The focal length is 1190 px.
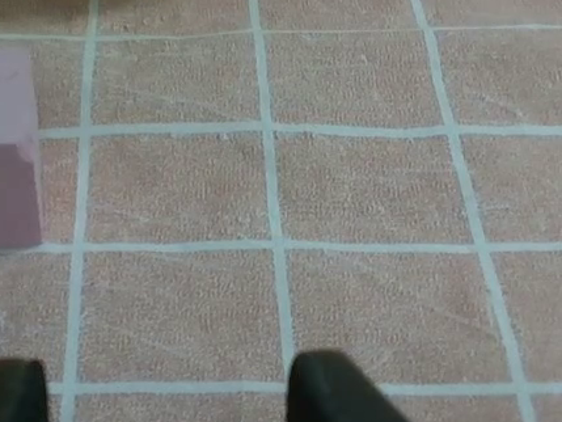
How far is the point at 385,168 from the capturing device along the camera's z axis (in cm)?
30.3

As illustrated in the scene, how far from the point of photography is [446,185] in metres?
0.301

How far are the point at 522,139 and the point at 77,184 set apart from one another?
0.114 meters

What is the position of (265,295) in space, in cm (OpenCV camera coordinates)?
(-0.4, 1.9, 27.3)

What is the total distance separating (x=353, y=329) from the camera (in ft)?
0.882

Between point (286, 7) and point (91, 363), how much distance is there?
0.136 metres

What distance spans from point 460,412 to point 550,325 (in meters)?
0.033

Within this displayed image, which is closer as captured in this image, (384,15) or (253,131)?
(253,131)

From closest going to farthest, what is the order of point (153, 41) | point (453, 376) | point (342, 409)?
point (342, 409) → point (453, 376) → point (153, 41)

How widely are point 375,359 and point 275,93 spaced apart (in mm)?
88

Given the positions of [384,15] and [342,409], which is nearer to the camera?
[342,409]

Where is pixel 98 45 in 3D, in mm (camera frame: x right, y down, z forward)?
(-51, -47, 331)

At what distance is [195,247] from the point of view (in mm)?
282

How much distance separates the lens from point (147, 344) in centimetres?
26.2

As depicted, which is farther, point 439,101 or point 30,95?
point 439,101

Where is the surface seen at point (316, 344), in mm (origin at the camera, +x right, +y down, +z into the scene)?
(7, 29, 265)

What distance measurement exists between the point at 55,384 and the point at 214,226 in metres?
0.058

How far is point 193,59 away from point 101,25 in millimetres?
31

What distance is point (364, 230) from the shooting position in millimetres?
289

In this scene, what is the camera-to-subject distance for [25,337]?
0.260 m

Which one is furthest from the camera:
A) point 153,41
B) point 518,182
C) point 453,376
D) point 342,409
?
point 153,41

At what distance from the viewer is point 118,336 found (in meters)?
0.263

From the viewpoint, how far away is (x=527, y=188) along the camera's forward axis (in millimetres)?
302
